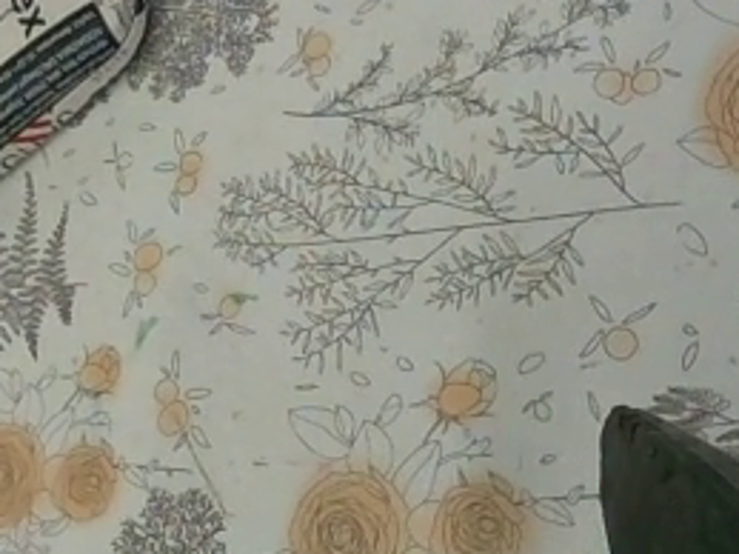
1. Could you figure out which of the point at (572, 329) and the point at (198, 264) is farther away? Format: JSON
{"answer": "point at (198, 264)"}
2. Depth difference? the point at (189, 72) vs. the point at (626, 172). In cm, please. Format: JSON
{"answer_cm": 8.8}
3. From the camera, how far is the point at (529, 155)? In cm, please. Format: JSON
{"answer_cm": 33.6}
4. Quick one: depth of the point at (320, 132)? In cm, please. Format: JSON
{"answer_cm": 37.4}
